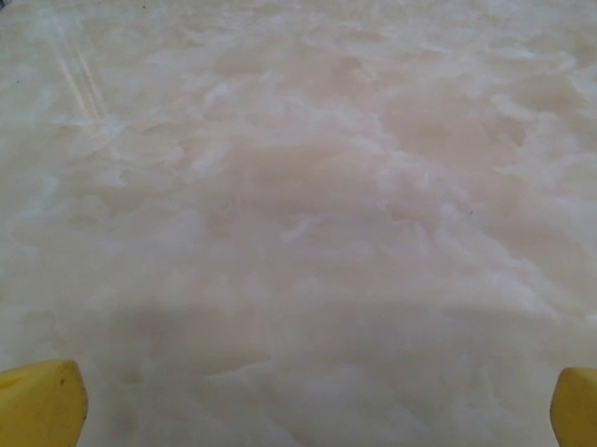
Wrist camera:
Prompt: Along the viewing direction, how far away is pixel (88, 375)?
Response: Around 6.3 inches.

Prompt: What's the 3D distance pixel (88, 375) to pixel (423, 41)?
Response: Around 10.0 inches.

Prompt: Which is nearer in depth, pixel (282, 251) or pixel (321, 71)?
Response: Pixel (282, 251).

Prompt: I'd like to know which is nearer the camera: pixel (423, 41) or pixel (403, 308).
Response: Pixel (403, 308).

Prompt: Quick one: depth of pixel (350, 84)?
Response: Around 10.2 inches.

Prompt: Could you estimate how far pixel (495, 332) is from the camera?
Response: Around 6.4 inches.

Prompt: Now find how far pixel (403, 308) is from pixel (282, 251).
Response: Around 2.1 inches.

